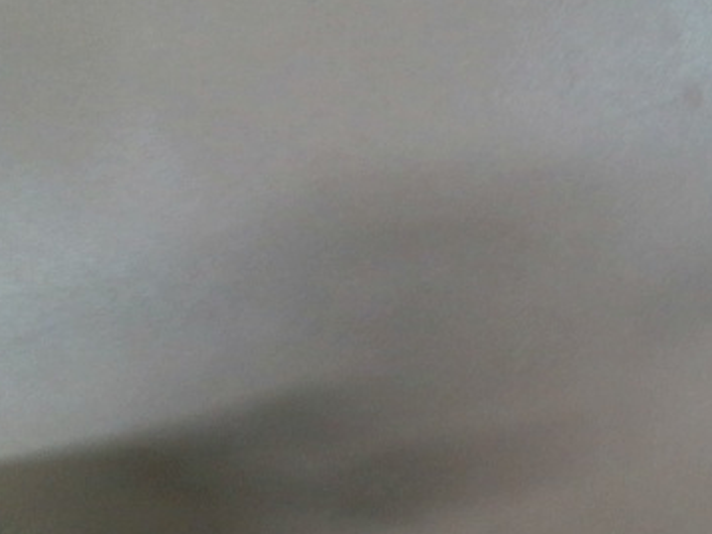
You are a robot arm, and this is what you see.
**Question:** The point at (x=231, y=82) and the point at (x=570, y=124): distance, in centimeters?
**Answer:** 13.2 centimeters.

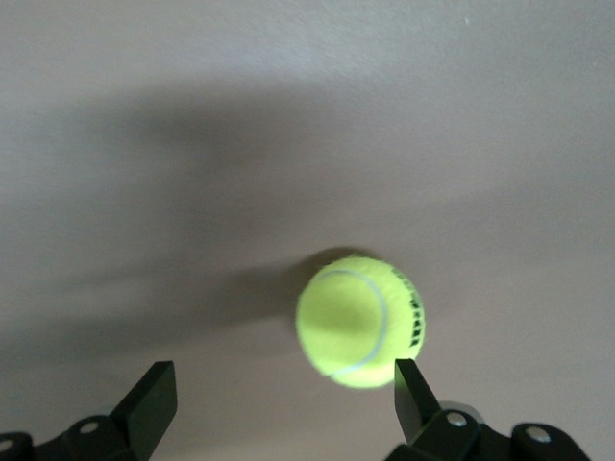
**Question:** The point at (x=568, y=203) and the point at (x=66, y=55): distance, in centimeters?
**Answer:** 27.4 centimeters.

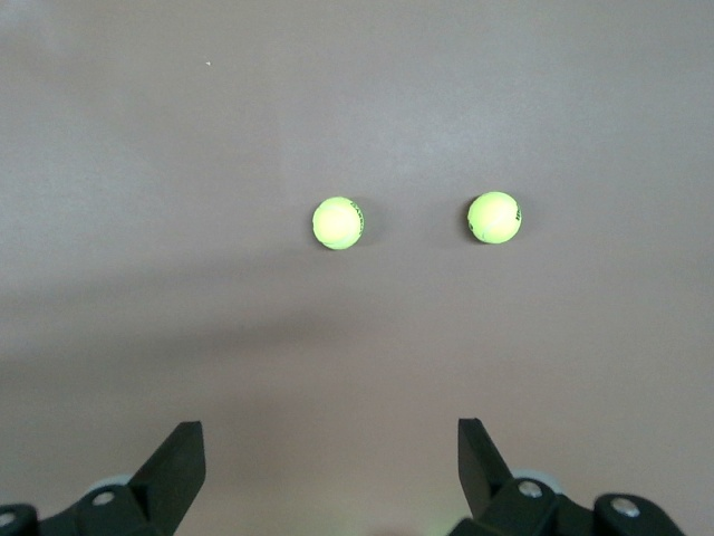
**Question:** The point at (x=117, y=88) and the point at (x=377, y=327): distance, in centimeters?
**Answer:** 48.1 centimeters.

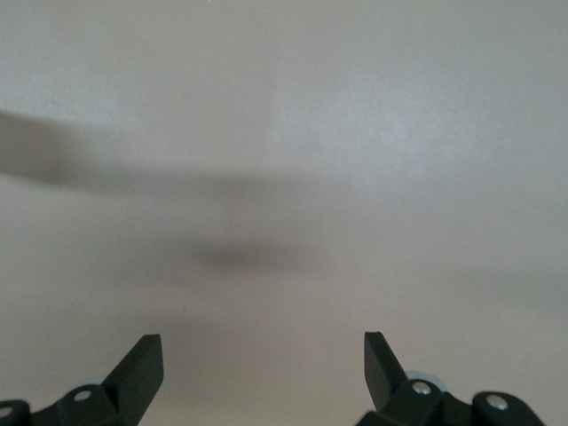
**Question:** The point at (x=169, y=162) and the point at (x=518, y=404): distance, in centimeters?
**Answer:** 37.9 centimeters.

